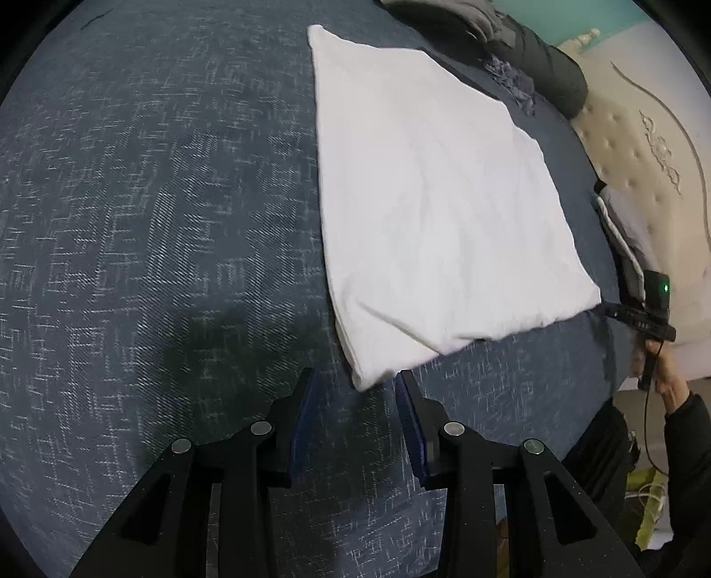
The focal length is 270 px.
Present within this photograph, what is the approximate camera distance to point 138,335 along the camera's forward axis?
0.308ft

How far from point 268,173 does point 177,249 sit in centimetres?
6.5

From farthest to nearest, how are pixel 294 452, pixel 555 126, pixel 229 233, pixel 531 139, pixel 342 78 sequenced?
pixel 555 126 → pixel 531 139 → pixel 342 78 → pixel 229 233 → pixel 294 452

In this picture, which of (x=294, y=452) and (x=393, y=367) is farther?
(x=393, y=367)

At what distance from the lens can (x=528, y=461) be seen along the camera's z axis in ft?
0.195

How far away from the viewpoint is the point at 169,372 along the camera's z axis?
0.098 m

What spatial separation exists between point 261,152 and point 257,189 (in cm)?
2.7

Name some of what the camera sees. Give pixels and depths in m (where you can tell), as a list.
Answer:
- dark rolled duvet (546, 66)
- cream tufted headboard (644, 147)
- dark blue bedspread (155, 222): 0.105 m

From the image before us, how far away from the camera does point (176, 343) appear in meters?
0.102

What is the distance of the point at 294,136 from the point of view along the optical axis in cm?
14.8

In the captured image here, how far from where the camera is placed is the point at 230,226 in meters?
0.122

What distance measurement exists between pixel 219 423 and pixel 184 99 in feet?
0.624

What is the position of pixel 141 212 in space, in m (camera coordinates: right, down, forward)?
(-0.106, -0.045, 0.101)

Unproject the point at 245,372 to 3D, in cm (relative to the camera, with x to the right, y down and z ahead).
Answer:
(-4.8, 3.1, 11.3)

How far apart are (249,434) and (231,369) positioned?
0.044m

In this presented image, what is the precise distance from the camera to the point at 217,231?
0.390 feet

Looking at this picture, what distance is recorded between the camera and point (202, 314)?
4.31 inches

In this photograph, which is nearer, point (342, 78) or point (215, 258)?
point (215, 258)
